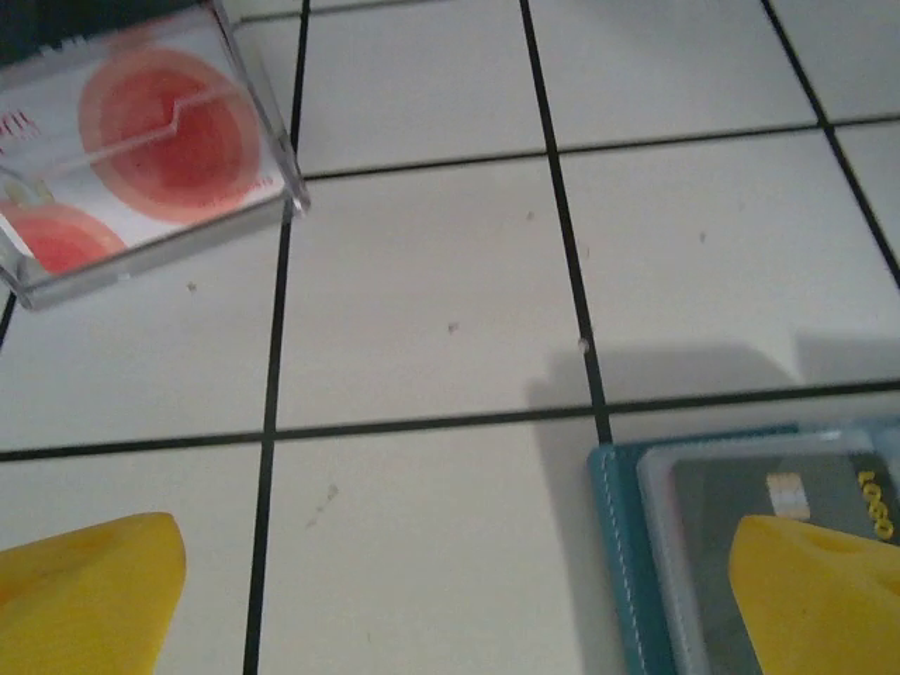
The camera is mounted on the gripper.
Before approaching the red circle near (191, 175), the arm must first move 8.7 centimeters to the left and 4.0 centimeters up.
In the gripper's forward direction, the gap from the tips to the red circle near (191, 175) measures 12.0 centimeters.
